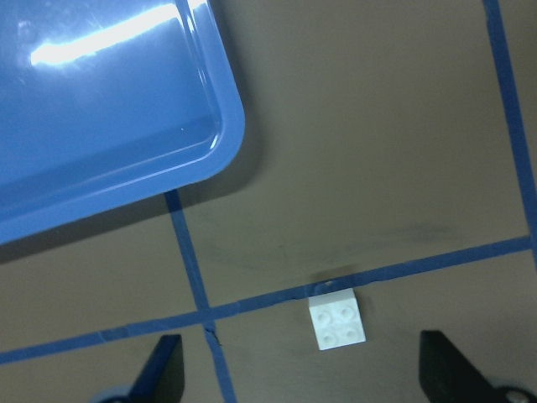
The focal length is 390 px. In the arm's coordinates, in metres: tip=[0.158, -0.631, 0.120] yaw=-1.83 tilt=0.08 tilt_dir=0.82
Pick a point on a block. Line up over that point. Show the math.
Block: at (334, 311)
Spot straight below the gripper: (299, 269)
Error right in the image: about 0.023 m
Error up in the image: about -0.025 m
Image right, in the arm's axes = (cos(yaw), sin(yaw)) = (cos(-1.83), sin(-1.83)) = (-0.256, -0.967)
Image up, in the arm's axes = (-sin(yaw), cos(yaw)) = (0.967, -0.256)
Move = error right * image right + error up * image up = 0.023 * (-0.256, -0.967) + (-0.025) * (0.967, -0.256) = (-0.030, -0.016) m
Goal = tip + move = (0.158, -0.631) + (-0.030, -0.016) = (0.128, -0.647) m
Distance to move = sqrt((-0.030)^2 + (-0.016)^2) = 0.034 m
Lined up before moving (within 0.02 m)? 0.034 >= 0.02, so no
